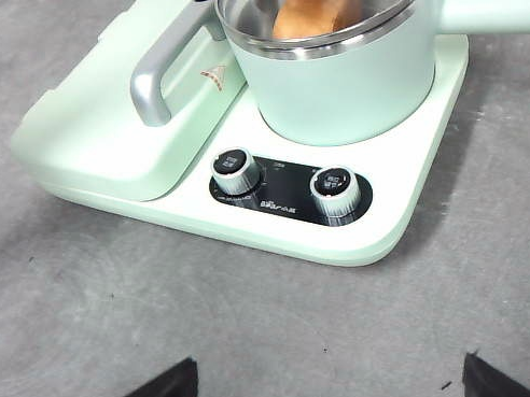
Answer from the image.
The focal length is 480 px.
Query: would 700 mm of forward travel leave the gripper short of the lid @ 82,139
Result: No
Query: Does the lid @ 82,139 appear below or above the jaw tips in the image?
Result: Above
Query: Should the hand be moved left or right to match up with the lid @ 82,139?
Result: left
